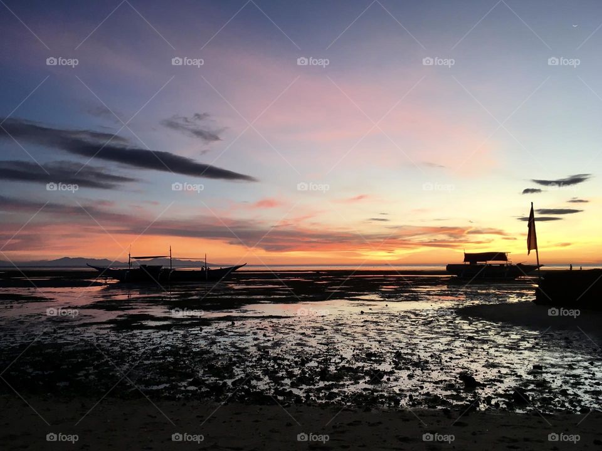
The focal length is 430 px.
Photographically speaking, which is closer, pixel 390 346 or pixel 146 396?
pixel 146 396

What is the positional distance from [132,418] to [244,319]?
16.2m

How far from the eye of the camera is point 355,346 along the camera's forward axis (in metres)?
16.7

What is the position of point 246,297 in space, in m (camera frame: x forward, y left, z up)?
(41.41, 5.23, -6.92)

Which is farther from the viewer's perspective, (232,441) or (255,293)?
(255,293)

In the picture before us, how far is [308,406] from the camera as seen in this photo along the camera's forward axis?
31.3 feet

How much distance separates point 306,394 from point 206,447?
3.48 meters

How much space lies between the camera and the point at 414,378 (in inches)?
466

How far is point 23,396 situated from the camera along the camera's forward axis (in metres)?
10.5

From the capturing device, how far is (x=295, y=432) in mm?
8070

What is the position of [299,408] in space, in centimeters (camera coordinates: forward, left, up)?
(941, 3, -402)

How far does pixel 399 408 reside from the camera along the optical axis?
935 cm

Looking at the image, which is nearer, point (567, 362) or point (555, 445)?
point (555, 445)

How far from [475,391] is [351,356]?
16.6 feet

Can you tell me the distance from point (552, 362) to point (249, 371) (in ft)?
30.9

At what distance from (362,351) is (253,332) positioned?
6269 mm

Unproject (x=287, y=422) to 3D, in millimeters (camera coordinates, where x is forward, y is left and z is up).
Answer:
(8594, 270, -3943)

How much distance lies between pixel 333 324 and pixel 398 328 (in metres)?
3.49

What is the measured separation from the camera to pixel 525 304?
92.5ft

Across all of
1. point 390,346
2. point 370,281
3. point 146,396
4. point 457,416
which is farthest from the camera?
point 370,281

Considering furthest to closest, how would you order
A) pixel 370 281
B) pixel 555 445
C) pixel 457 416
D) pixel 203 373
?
pixel 370 281, pixel 203 373, pixel 457 416, pixel 555 445

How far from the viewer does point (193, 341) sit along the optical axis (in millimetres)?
17750

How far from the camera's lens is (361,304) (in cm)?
3391
